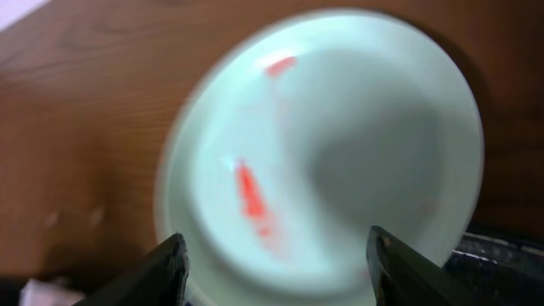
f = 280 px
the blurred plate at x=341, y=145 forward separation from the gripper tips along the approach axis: 7.7 cm
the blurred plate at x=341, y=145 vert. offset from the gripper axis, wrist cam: Up: 0.7 cm
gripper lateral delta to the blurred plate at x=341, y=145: Right: 4.2 cm
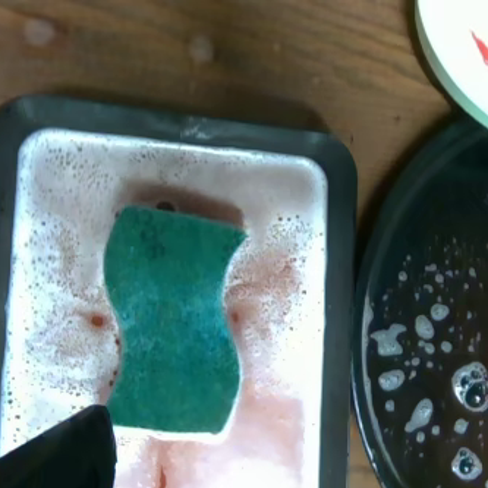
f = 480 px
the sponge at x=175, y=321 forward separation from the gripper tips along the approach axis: 14.2 cm
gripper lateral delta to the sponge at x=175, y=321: Left: 6.9 cm
